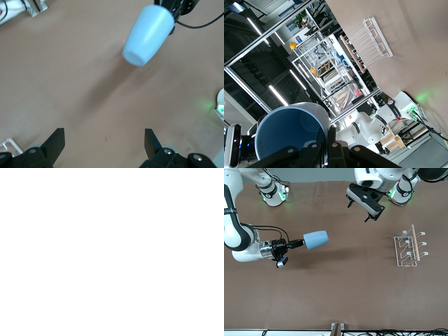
farther of the cup near (149, 34) and the spot at (30, 21): spot at (30, 21)
farther of the spot at (96, 46) and the spot at (194, 93): spot at (194, 93)
the spot at (107, 134) distance from viewpoint (inches): 25.3
sensor-to-spot at (45, 38) distance (inches): 24.0
the spot at (71, 66) range from camera (inches): 24.6
